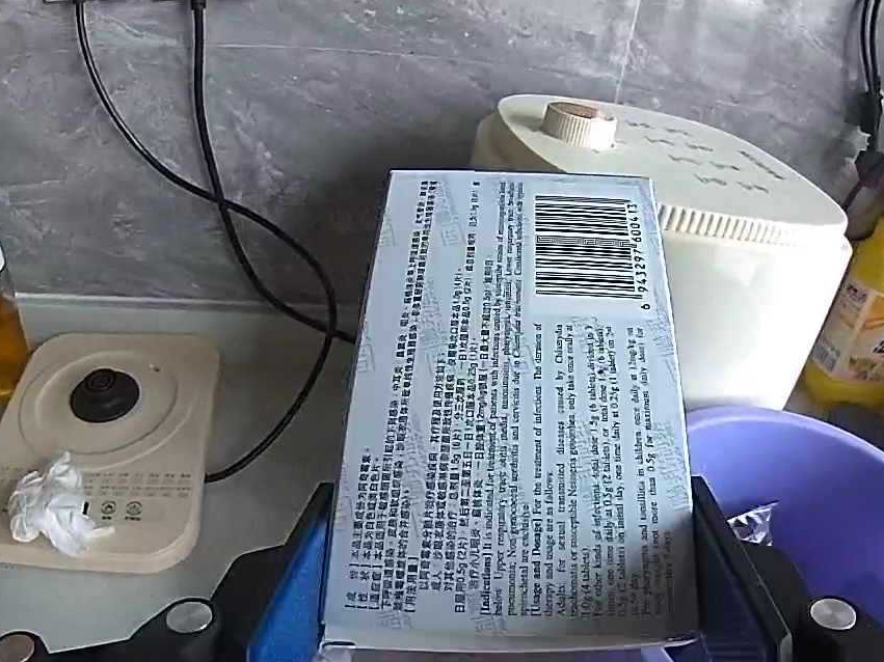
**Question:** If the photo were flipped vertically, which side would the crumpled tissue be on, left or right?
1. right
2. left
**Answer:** 2

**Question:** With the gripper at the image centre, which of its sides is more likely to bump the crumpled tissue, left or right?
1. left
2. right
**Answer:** 1

